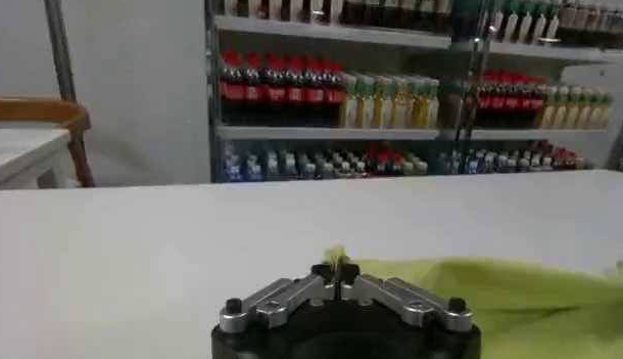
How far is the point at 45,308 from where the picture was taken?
25.5 cm

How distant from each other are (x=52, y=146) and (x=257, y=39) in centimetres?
97.3

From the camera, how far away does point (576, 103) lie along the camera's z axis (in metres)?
1.600

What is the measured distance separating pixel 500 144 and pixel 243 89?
4.520 ft

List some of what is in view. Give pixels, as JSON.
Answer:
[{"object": "shirt", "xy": [519, 300]}]

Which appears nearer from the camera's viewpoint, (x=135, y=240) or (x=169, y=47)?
(x=135, y=240)

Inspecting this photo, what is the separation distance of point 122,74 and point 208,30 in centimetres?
81.5

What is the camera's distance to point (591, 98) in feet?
5.309

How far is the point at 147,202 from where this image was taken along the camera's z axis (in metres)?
0.441

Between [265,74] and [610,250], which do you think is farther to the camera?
[265,74]

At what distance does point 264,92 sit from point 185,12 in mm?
684

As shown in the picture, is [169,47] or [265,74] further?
[169,47]

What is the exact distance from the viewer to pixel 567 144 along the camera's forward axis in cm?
215.5

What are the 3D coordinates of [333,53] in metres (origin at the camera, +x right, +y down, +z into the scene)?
(0.101, -0.580, 1.567)

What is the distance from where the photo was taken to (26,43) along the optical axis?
1.449 meters

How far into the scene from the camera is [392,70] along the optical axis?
1.671m

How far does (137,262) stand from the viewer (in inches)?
12.52

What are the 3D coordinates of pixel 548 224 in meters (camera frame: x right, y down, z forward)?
(0.323, 0.061, 0.451)
